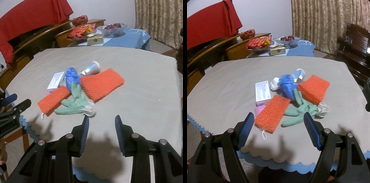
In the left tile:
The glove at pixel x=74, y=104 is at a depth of 31.2 cm.
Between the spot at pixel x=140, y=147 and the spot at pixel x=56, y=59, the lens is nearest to the spot at pixel x=140, y=147.
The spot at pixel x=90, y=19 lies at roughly 152.3 cm from the camera.
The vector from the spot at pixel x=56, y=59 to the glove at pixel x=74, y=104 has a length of 48.2 cm.
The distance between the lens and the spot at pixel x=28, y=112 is 37.1 cm.
